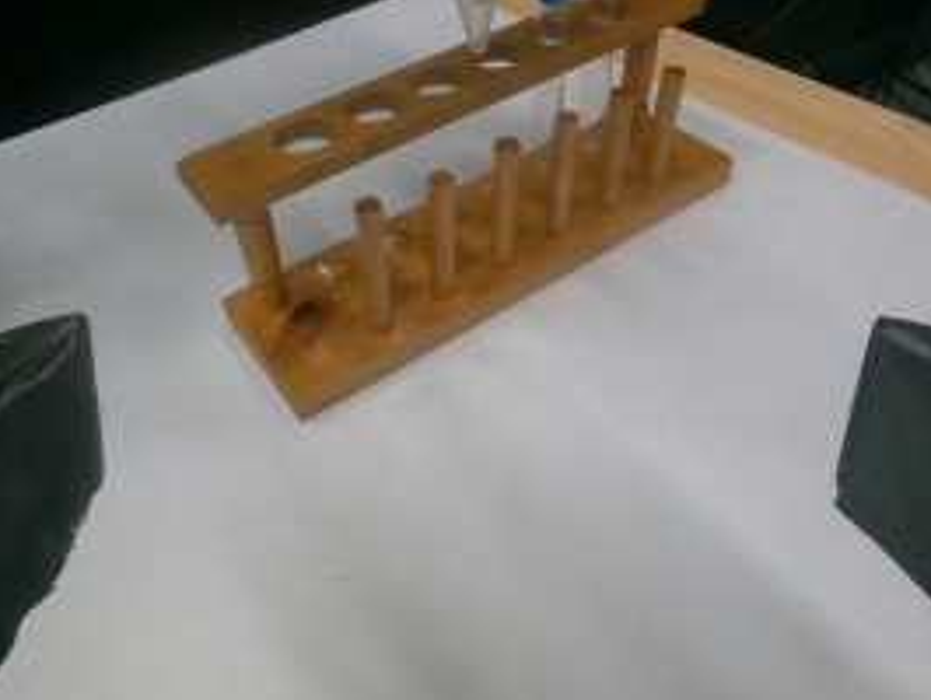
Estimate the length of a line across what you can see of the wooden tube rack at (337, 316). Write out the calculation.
True size: about 20.3 cm
Opposite edges: (237, 291), (678, 105)
Apparent size = sqrt((678 - 237)^2 + (291 - 105)^2) = 479 px
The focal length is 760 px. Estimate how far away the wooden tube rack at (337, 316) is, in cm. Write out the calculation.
Distance = focal length * true size / apparent size = 760 * 20.3 / 479 = 32.2 cm
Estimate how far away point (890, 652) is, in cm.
21.1
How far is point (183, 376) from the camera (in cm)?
31.1
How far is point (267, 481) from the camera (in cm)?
27.1
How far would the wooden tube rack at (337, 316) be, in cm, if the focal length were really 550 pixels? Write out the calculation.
Distance = focal length * true size / apparent size = 550 * 20.3 / 479 = 23.3 cm
